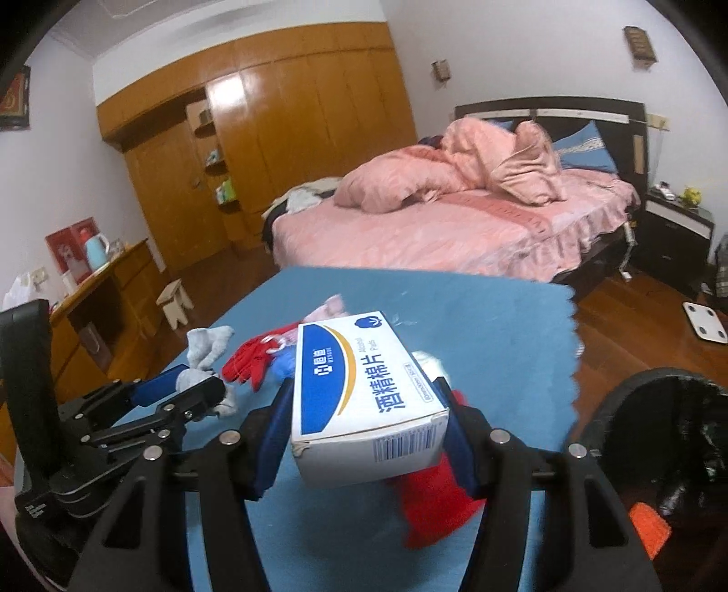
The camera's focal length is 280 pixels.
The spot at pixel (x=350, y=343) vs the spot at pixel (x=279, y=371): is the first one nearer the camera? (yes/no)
yes

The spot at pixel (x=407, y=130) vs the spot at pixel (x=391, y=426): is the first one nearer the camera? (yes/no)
no

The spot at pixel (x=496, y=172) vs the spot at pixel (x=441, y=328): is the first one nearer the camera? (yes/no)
no

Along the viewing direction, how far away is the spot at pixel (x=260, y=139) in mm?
2417

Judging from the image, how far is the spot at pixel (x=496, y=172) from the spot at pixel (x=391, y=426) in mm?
1051

